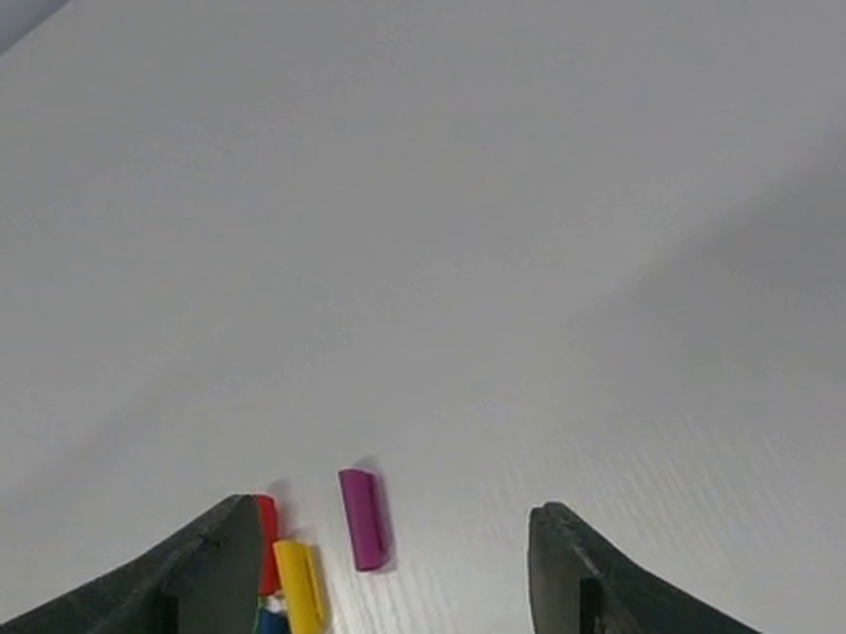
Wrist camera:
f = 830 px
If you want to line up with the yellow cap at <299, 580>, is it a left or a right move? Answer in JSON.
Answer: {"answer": "left"}
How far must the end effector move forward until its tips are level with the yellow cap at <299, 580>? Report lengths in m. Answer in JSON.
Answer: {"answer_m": 0.080}
